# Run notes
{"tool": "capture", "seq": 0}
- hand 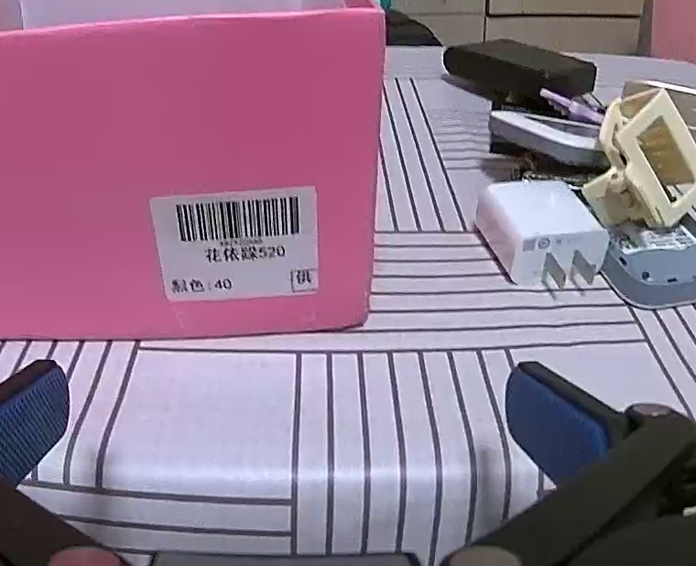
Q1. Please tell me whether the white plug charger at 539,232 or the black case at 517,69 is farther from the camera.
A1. the black case

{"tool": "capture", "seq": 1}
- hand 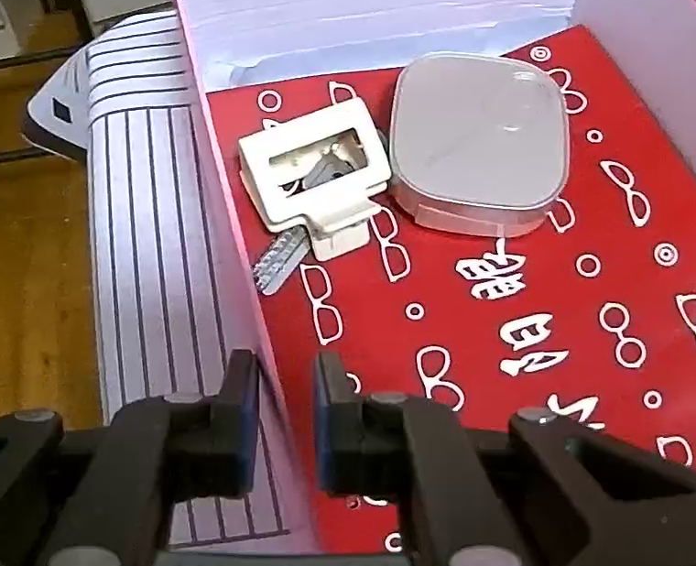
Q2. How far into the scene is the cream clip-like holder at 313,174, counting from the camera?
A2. 0.265 meters

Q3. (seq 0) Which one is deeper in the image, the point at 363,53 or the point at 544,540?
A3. the point at 363,53

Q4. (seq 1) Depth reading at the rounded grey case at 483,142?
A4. 0.271 meters

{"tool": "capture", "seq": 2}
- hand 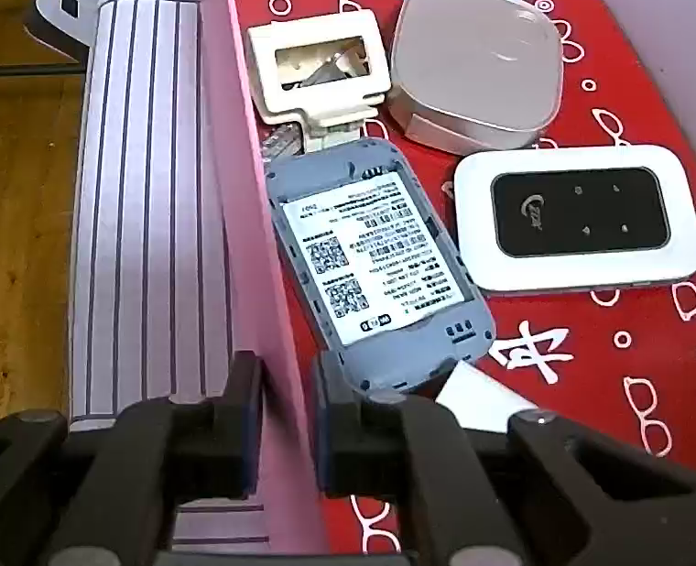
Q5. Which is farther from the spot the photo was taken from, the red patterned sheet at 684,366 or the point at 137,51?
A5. the point at 137,51

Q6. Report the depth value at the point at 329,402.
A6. 0.110 meters

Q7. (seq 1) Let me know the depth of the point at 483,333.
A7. 0.259 meters

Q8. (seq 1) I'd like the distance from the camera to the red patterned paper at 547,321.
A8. 0.260 meters

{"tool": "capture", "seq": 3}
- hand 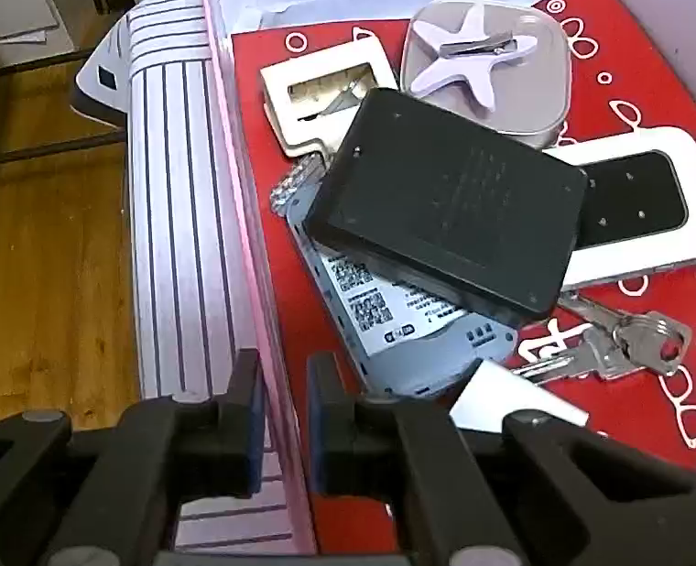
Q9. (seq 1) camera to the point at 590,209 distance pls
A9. 0.281 meters

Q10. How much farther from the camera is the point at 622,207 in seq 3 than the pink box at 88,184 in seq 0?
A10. 0.059 meters

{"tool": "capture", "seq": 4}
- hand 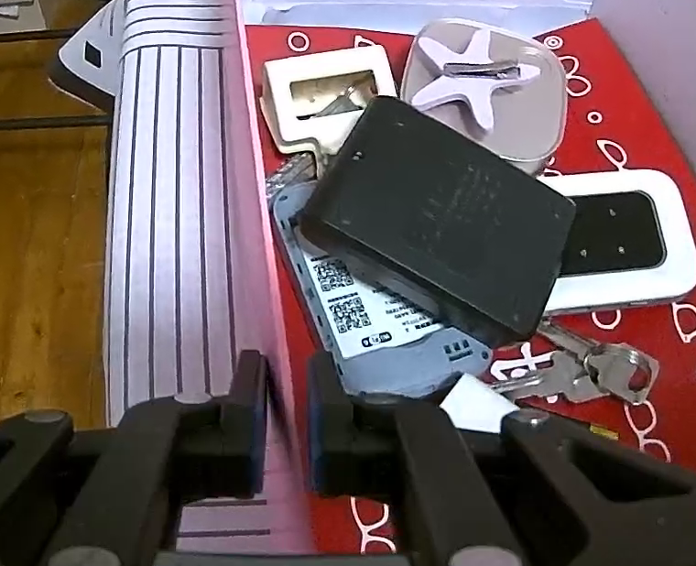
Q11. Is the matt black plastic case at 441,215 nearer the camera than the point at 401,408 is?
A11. nope

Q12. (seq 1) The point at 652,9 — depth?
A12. 0.269 meters

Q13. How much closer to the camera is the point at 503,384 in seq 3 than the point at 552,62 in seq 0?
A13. 0.188 meters

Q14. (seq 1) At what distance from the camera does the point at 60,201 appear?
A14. 1.058 meters

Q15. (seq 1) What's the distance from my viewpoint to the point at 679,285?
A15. 0.260 meters

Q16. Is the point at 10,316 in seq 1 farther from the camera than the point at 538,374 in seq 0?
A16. yep

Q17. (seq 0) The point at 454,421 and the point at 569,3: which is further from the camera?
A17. the point at 569,3

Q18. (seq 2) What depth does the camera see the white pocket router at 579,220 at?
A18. 0.255 meters

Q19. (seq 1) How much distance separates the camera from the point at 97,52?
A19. 0.332 meters

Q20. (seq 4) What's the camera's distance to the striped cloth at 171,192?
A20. 0.283 meters

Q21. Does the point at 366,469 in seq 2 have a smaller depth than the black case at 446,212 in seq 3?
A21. yep

